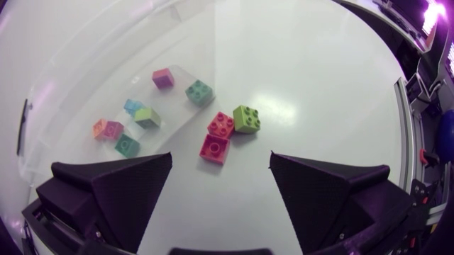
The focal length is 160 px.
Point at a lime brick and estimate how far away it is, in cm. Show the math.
Position in the image: (247, 118)
Edge pixels: (246, 106), (246, 133)
Size in pixels = 133 - 106 = 27 px
Real size ~ 3.7 cm
Distance from the camera = focal length * real size / size in pixels = 160 * 3.7 / 27 = 21.9 cm
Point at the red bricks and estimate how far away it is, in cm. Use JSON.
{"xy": [215, 148], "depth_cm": 21.3}
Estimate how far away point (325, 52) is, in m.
0.302
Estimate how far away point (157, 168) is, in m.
0.084
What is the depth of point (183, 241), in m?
0.167
